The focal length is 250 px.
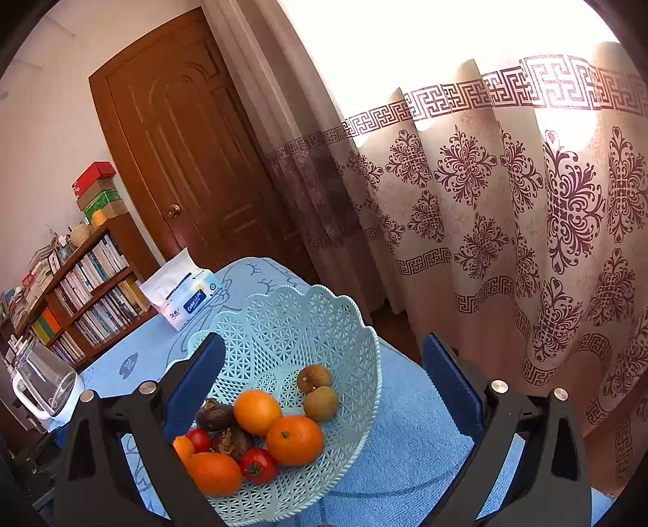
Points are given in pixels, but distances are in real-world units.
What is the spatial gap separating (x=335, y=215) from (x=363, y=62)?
1.911 ft

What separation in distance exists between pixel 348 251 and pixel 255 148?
0.745 meters

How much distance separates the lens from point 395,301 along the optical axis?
3.410 ft

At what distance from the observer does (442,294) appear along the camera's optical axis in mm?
680

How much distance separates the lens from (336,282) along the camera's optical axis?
3.641 ft

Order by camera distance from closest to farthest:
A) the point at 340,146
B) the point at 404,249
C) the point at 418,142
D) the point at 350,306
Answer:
the point at 350,306 → the point at 418,142 → the point at 404,249 → the point at 340,146

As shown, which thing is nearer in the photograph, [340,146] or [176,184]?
[340,146]

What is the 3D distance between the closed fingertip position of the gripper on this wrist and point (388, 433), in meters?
0.090

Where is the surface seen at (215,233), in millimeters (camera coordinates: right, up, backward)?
(-580, 176, -1275)

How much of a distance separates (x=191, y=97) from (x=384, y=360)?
1.451 meters

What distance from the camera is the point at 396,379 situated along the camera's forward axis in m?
0.175

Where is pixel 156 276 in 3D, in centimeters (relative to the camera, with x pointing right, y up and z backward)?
(-30.4, -2.0, -38.7)

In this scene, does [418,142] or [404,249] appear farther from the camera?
[404,249]

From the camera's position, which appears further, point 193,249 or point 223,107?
point 193,249

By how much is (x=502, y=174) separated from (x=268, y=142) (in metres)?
0.846

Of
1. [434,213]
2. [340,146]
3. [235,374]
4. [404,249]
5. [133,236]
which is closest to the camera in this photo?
[235,374]

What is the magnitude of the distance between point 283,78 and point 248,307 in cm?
84.9

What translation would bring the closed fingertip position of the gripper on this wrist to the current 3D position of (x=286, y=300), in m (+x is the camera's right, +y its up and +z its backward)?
(-0.035, 0.002, -0.114)

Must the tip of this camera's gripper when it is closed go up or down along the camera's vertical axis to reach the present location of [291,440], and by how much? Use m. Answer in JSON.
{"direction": "down", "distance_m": 0.074}

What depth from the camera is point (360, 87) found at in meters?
0.471

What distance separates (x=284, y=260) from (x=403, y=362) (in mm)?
1277

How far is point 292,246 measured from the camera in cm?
140.9

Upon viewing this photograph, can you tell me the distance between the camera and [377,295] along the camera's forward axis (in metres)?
1.104

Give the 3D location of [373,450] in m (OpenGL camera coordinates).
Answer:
(0.035, -0.124, -0.131)

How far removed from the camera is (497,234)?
398 millimetres

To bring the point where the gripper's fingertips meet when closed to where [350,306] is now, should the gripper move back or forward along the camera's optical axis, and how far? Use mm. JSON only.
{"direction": "forward", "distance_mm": 55}

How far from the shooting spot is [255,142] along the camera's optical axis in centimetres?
117.3
